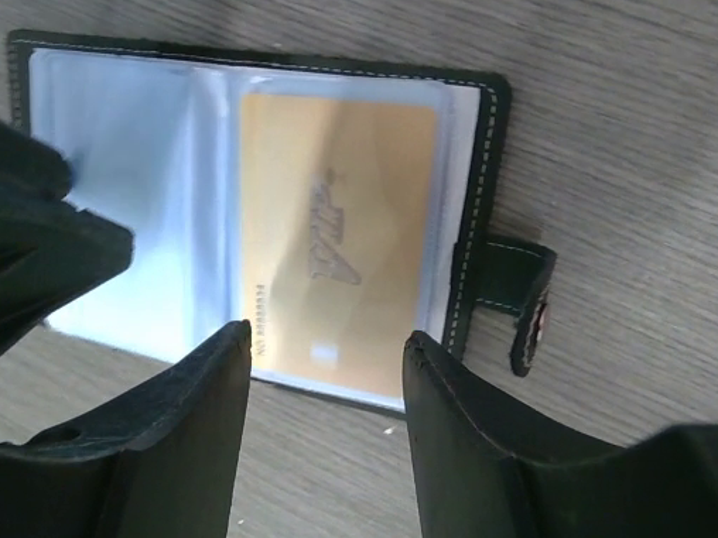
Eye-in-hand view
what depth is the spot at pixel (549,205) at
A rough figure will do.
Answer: Roughly 15cm.
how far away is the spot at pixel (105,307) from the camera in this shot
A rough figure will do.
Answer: Around 19cm.
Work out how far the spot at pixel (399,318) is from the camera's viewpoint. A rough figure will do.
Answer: 16cm.
